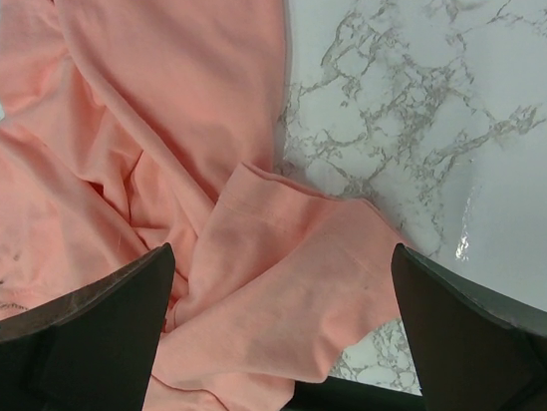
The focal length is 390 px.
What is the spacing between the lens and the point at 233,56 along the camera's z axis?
0.223m

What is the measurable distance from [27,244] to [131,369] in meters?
0.244

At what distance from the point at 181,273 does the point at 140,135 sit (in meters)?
0.094

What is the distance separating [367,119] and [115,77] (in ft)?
0.504

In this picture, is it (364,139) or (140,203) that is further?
(140,203)

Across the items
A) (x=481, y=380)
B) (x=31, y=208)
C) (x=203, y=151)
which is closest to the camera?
(x=481, y=380)

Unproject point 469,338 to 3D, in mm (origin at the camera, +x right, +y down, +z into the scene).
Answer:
(44, 30, 86)

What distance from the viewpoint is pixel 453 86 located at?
200 mm

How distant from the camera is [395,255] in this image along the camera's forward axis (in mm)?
149

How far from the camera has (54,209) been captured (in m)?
0.299

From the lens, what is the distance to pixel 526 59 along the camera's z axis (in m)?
0.188

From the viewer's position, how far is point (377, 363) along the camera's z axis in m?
0.233

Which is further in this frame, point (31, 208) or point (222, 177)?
point (31, 208)

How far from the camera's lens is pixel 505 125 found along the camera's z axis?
194 mm

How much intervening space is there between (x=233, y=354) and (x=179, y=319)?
43mm

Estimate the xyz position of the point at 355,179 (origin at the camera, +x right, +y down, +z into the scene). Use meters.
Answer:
(0.047, -0.015, 0.224)

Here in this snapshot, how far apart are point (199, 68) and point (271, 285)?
131 millimetres

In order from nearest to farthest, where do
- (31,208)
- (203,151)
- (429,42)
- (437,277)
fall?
(437,277), (429,42), (203,151), (31,208)

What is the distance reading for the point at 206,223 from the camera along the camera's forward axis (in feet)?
0.691

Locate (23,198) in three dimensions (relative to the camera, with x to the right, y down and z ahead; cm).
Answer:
(-19.2, -0.6, 30.3)

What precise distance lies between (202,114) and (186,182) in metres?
0.041

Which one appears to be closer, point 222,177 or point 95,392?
point 95,392

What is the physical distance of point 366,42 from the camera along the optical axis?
21.3cm
